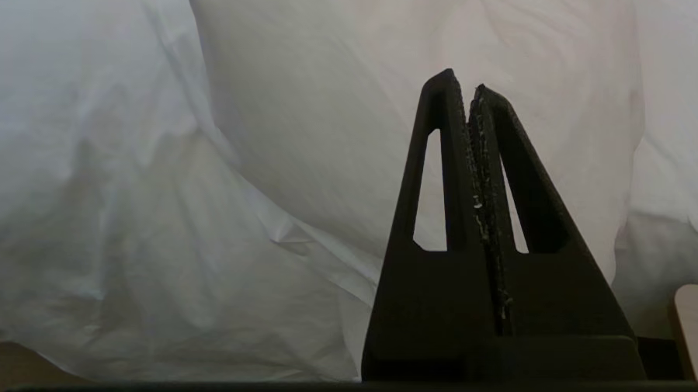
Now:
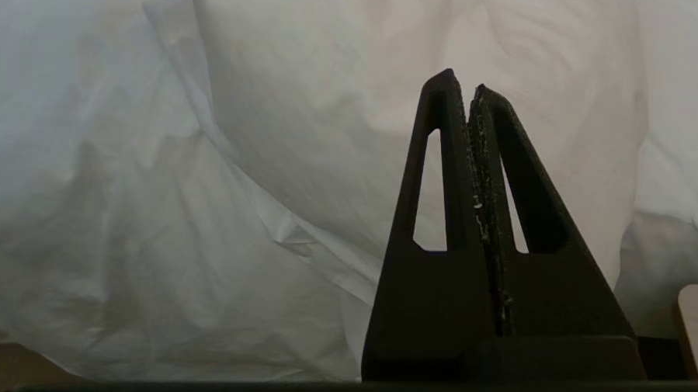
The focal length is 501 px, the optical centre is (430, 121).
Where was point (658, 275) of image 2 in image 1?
[654, 276]
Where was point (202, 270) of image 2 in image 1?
[199, 269]
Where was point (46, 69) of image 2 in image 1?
[45, 68]
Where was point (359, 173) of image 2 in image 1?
[357, 172]
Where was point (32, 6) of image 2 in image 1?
[31, 5]
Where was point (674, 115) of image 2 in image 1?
[671, 116]
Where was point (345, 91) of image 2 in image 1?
[343, 90]
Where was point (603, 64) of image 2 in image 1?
[600, 65]
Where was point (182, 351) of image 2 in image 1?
[179, 350]
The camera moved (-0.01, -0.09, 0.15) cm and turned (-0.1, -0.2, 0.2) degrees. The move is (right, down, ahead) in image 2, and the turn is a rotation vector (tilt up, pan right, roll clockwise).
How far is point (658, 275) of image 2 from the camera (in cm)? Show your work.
In image 1: (654, 276)
Lens distortion: small
With the camera's turn undone = (654, 276) rotated by (0.1, 0.2, -0.2) degrees = (657, 274)
Disparity in x = 657 − 658 = -1 px, too small to triangulate
Estimated depth ≈ 46.1 cm
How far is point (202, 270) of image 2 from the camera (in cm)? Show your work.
In image 1: (199, 269)
Lens distortion: small
With the camera's turn undone = (199, 269) rotated by (0.1, 0.2, -0.2) degrees = (202, 269)
Disparity in y = 269 − 270 = -1 px, too small to triangulate
Estimated depth ≈ 46.2 cm
